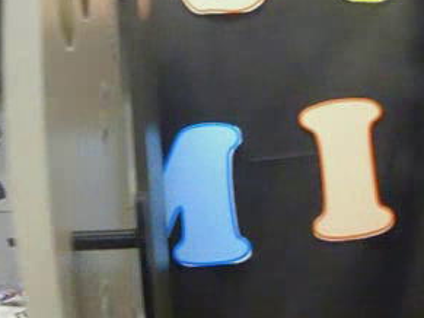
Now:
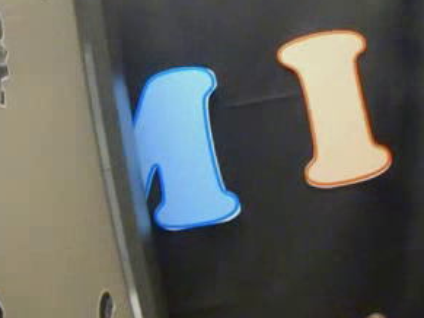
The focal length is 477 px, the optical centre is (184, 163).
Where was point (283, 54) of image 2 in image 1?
[304, 117]
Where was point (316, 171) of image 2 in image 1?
[324, 225]
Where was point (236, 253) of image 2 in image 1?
[244, 292]
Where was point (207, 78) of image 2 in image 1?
[234, 134]
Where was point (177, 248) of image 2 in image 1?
[190, 283]
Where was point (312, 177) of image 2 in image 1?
[320, 230]
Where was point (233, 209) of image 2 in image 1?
[245, 252]
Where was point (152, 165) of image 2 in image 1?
[176, 207]
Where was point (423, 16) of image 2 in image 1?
out of view
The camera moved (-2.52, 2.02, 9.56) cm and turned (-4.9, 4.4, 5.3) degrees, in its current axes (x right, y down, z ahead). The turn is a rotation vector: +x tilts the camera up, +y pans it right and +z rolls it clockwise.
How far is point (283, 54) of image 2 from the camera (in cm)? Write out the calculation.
Match in image 1: (304, 117)
Lens distortion: too large to triangulate
Depth ~ 84.0 cm
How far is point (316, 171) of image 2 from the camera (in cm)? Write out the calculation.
Match in image 1: (324, 225)
Lens distortion: too large to triangulate
Depth ~ 85.9 cm
